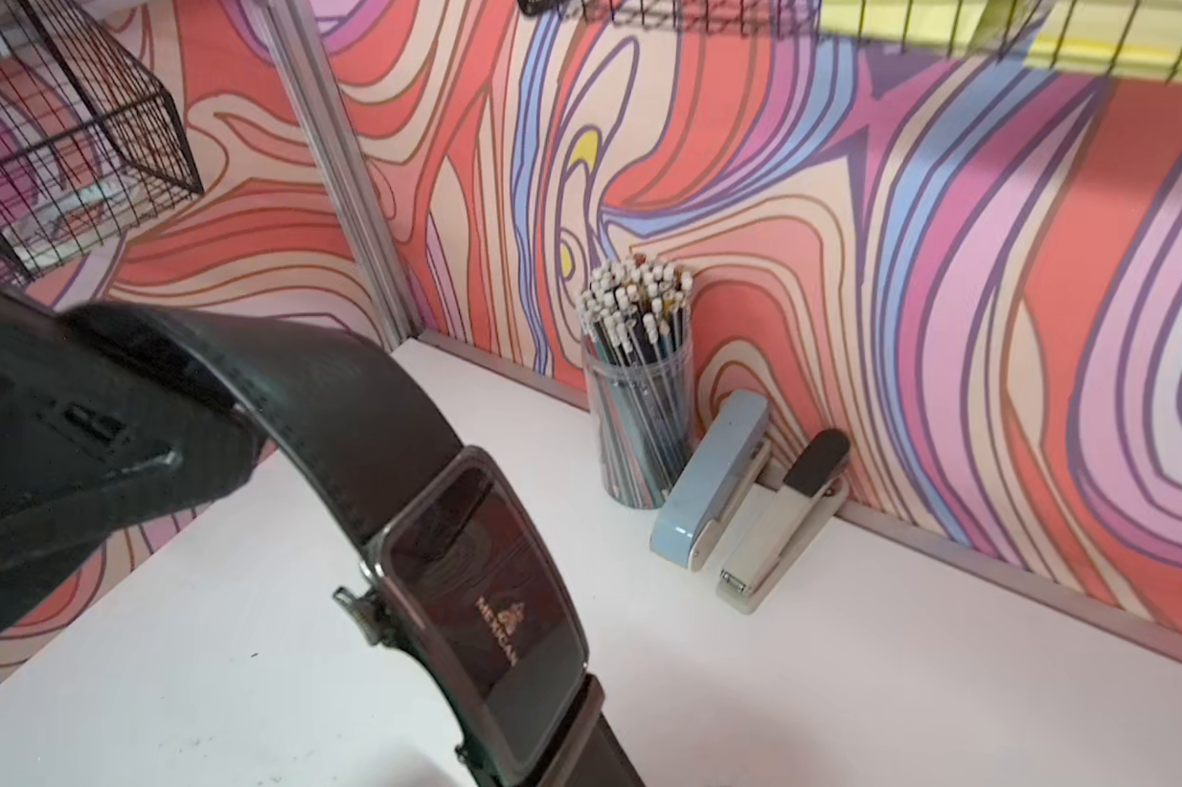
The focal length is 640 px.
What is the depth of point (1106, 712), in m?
0.41
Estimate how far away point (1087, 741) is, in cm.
40.3
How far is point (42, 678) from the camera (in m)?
0.54
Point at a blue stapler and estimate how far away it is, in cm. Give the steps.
Pixel: (707, 495)
Endpoints: (669, 560), (764, 399)
Apparent size = √((764 − 669)² + (560 − 399)²) = 187 px
Physical size ≈ 15.1 cm
Depth = focal length × physical size / apparent size = 640 × 15.1 / 187 = 51.7 cm
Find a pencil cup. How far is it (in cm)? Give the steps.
Pixel: (637, 399)
Endpoints: (597, 430), (691, 420)
Apparent size = √((691 − 597)² + (430 − 420)²) = 95 px
Physical size ≈ 7.6 cm
Depth = focal length × physical size / apparent size = 640 × 7.6 / 95 = 51.2 cm
